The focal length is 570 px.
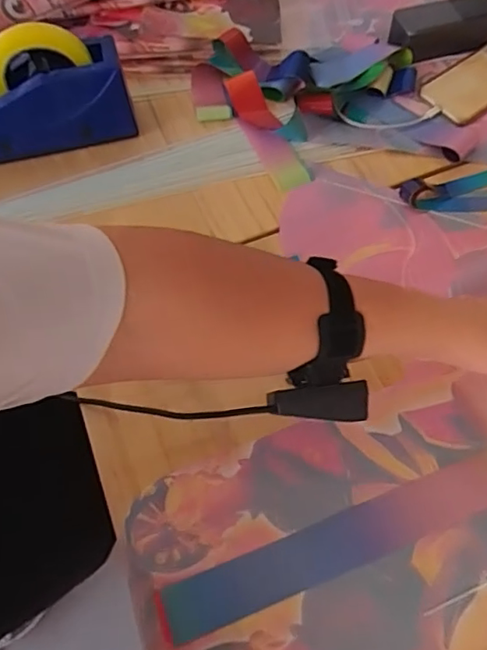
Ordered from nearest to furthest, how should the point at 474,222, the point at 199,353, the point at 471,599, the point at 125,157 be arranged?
1. the point at 199,353
2. the point at 471,599
3. the point at 474,222
4. the point at 125,157

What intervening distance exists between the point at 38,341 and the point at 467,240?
1.470ft

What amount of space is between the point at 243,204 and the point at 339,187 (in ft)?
0.35

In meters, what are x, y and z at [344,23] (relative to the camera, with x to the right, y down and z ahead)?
(0.137, -0.408, 0.738)

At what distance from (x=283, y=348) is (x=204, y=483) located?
6.53 inches

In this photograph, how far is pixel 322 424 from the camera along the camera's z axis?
490mm

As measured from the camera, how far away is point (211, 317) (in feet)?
1.08

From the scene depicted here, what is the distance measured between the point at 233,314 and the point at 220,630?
0.791ft

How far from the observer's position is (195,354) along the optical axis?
347 mm

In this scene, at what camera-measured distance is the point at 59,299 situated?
0.946ft

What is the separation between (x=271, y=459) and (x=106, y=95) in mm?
413

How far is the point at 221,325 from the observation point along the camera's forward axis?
1.096 feet

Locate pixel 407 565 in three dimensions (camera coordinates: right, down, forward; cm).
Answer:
(12.3, 17.9, 44.0)

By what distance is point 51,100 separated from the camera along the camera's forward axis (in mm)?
576

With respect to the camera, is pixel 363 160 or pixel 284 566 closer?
pixel 284 566

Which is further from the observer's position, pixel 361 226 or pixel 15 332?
pixel 361 226

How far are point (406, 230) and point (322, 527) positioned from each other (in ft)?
1.01

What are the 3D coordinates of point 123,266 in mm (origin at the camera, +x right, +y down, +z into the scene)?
(-66, -32, 307)

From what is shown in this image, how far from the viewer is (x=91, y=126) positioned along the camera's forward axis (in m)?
0.62

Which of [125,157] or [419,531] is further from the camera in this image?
[125,157]

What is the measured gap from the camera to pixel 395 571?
0.44 m

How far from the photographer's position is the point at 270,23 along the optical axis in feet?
2.42

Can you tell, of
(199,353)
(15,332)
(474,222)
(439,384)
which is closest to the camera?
(15,332)
